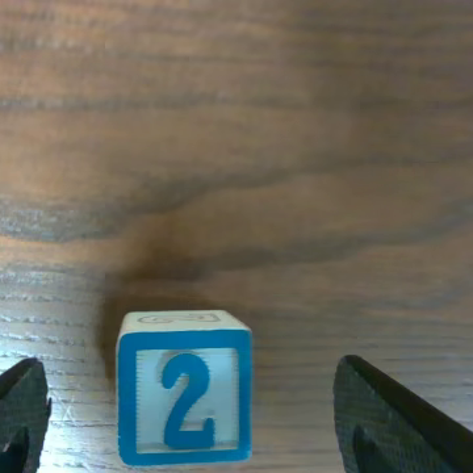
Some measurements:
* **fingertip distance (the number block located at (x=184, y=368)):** 6 mm
